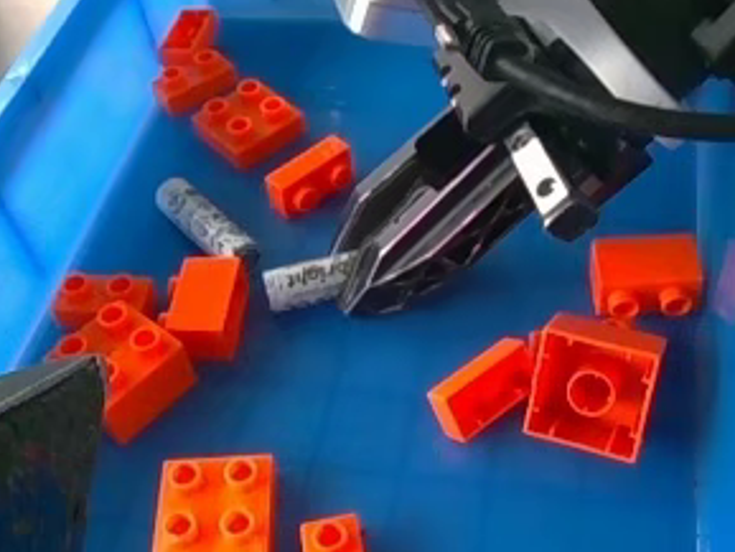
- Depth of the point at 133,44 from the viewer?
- From the viewpoint of this photo, the point at 133,44 is 36.9 centimetres away.
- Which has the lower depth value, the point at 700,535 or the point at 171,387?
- Between the point at 700,535 and the point at 171,387, the one closer to the camera is the point at 700,535.
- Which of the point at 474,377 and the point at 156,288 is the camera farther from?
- Between the point at 474,377 and the point at 156,288, the greater distance from the camera belongs to the point at 156,288.
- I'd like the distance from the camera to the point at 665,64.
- The camera's distance to the point at 665,64 comes out to 24.4 centimetres.
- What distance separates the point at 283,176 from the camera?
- Measured from the camera, the point at 283,176 is 33.4 centimetres away.
